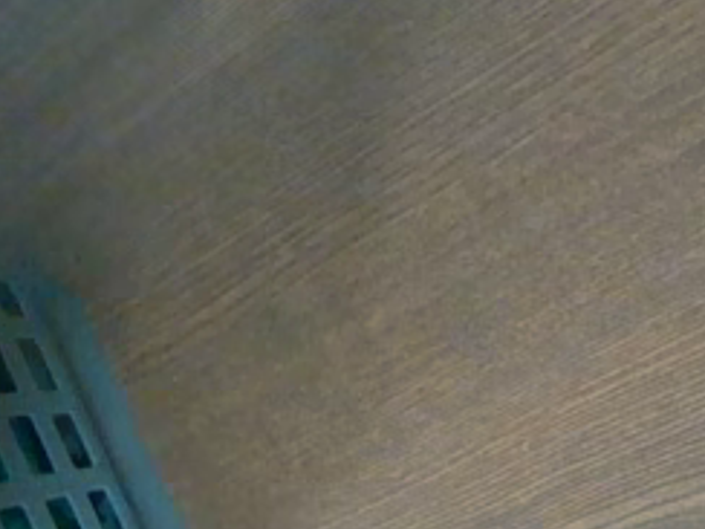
Seen from the camera, the spot at <359, 47> lies at a depth of 408 mm.
Seen from the camera, the spot at <143, 403> lies at a depth of 458 mm.
Seen from the camera, the spot at <189, 238> lies at a depth of 448 mm.
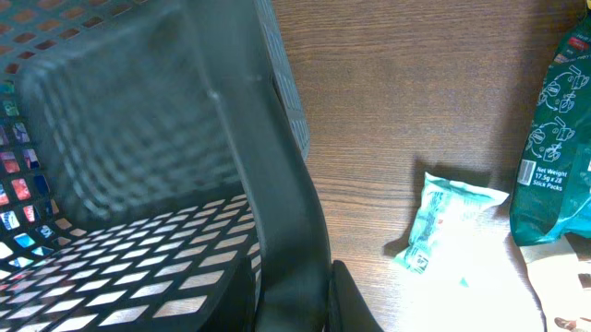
Seen from the camera, the spot at <556, 53> lies at a depth of 284 mm.
Seen from the camera, the spot at <506, 31> lies at a depth of 294 mm.
Seen from the camera, the spot at <72, 57> lies at a depth of 366 mm.
